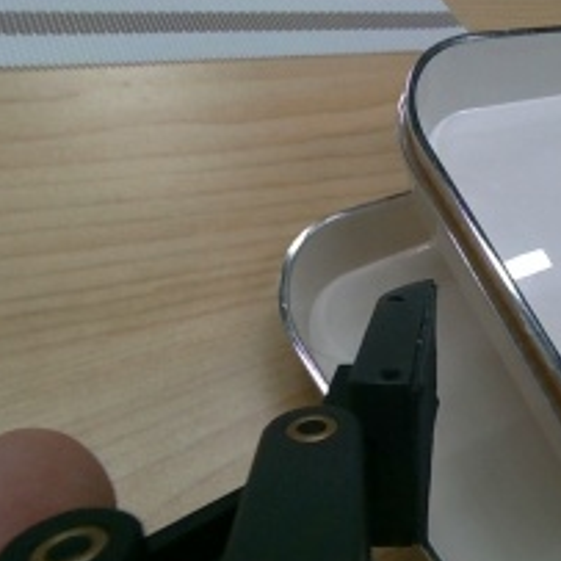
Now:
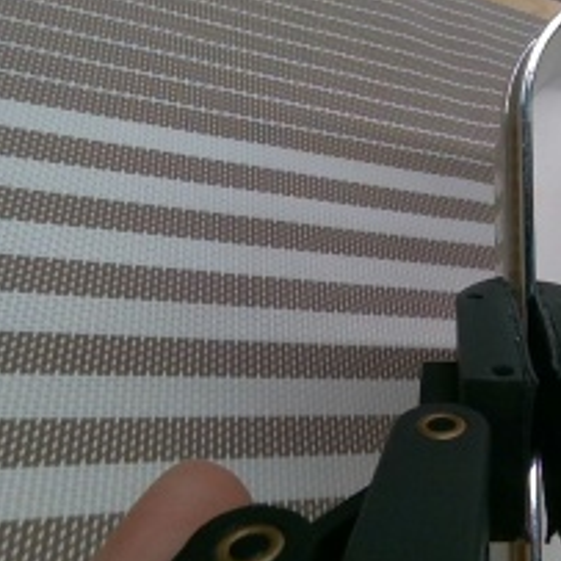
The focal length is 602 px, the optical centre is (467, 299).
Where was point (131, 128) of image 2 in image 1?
out of view
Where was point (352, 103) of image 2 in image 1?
out of view
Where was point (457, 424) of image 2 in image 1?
on the gripper
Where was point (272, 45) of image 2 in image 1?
out of view
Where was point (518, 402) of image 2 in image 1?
on the gripper
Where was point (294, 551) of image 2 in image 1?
on the gripper
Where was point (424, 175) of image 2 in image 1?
out of view
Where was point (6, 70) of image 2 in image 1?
out of view
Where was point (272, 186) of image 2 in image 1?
out of view
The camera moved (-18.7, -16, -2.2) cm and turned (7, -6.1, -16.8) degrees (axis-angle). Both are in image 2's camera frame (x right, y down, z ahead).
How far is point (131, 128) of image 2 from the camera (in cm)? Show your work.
Match in image 1: out of view, so can't triangulate
Depth: about 19.5 cm
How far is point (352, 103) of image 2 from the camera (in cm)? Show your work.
Match in image 1: out of view, so can't triangulate
Depth: about 24.8 cm
